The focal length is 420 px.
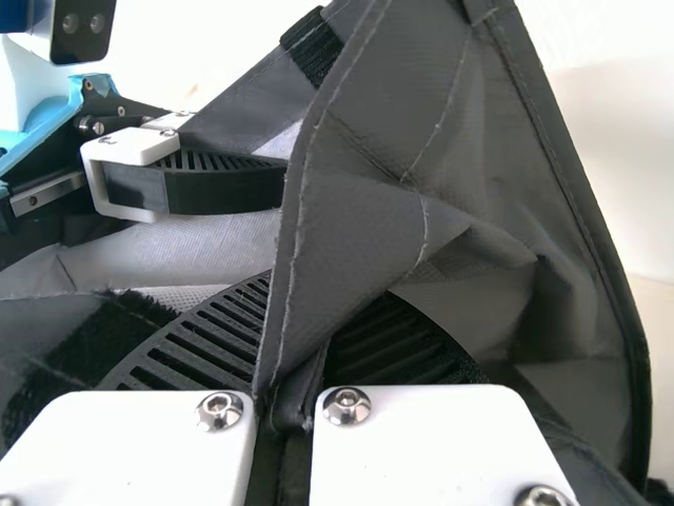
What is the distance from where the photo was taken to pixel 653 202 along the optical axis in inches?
12.08

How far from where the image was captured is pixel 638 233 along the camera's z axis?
325 mm

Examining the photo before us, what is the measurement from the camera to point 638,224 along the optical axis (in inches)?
12.66

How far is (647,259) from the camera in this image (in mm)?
328

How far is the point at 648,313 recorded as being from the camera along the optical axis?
32.7 centimetres
